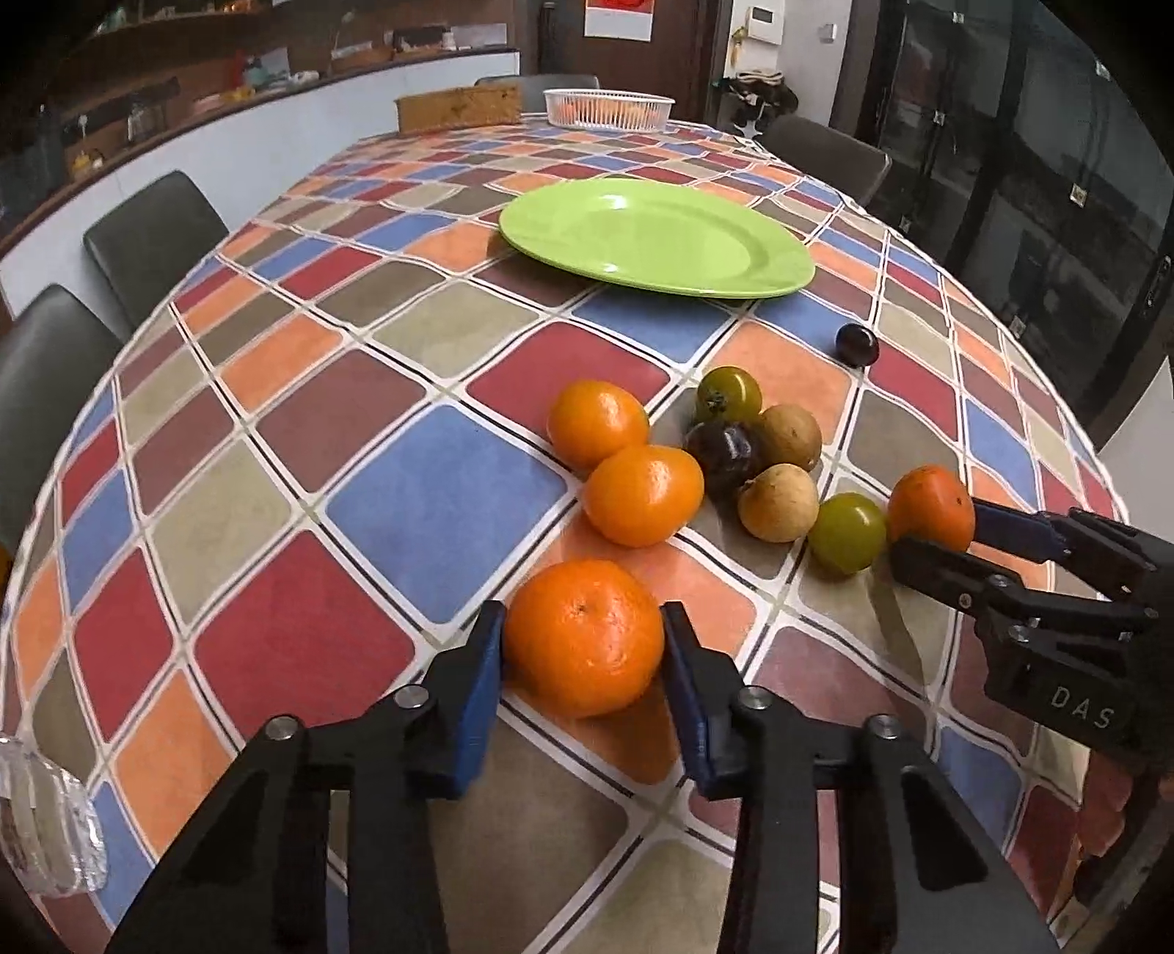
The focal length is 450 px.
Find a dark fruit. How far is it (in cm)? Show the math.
Pixel: (727, 455)
Edge pixels: (708, 421), (740, 485)
Apparent span = sqrt((740 - 708)^2 + (485 - 421)^2) = 72 px
Real span: about 2.5 cm
Depth = focal length * real span / apparent span = 450 * 2.5 / 72 = 15.6 cm
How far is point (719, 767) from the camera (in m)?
0.066
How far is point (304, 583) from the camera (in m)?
0.132
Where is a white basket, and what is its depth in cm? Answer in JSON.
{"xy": [621, 111], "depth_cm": 61.2}
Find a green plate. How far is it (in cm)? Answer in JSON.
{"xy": [637, 233], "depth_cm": 28.5}
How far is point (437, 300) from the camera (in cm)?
23.0
